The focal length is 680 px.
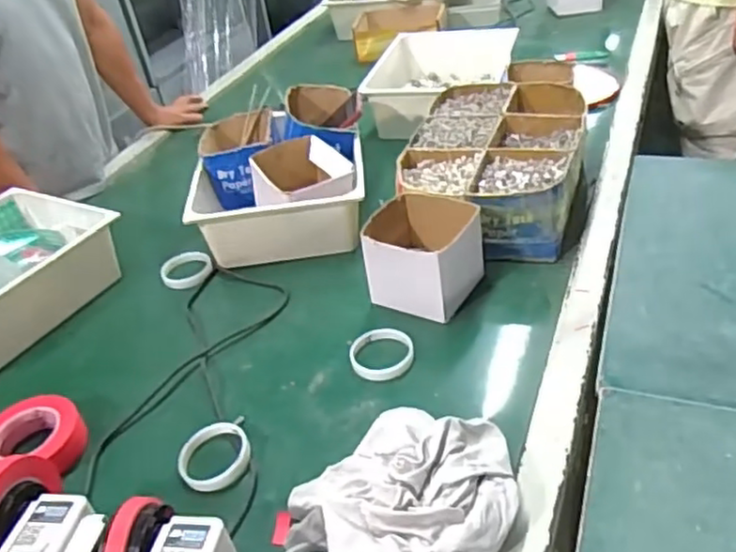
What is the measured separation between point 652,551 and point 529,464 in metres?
0.143

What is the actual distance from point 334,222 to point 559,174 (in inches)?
13.98

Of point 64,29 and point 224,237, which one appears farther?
point 64,29

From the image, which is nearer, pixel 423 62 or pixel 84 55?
pixel 84 55

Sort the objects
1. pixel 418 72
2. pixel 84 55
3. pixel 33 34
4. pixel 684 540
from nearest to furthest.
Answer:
pixel 684 540
pixel 33 34
pixel 84 55
pixel 418 72

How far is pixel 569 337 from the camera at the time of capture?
2.886ft

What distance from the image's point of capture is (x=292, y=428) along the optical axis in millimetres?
833

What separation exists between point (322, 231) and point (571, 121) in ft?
1.481

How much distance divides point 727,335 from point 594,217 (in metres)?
0.292

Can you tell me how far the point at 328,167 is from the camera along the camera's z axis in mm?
1153

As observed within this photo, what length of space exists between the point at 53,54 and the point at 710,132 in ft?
4.895

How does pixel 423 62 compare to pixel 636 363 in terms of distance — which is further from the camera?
pixel 423 62

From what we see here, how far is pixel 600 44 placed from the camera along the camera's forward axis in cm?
187.3

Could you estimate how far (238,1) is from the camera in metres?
2.106

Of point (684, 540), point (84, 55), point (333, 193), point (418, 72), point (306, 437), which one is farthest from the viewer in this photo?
point (418, 72)

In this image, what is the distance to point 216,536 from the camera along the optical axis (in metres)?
0.570

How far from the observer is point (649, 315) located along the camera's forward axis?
0.908m

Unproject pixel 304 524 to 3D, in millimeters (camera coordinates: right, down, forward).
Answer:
(-64, 253, 698)

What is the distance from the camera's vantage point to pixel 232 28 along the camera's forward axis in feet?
6.898

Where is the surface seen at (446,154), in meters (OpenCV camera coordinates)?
(0.129, -0.200, 1.119)

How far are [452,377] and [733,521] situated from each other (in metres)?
0.336

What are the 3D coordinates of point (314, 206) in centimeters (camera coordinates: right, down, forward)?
(-8.5, -11.1, 108.1)

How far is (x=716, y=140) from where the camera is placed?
5.679 ft
